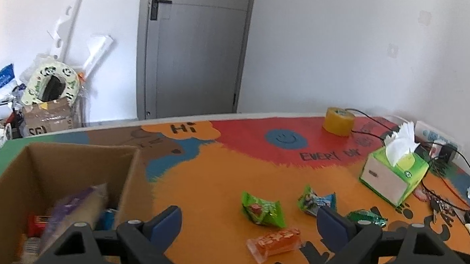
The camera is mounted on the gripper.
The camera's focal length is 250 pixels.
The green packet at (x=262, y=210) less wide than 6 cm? Yes
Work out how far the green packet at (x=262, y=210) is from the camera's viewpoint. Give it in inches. Around 11.8 in
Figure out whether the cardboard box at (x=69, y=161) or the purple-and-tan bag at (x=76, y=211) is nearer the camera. The purple-and-tan bag
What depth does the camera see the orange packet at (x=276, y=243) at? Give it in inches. Around 10.3 in
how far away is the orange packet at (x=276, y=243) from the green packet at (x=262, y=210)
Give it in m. Around 0.051 m
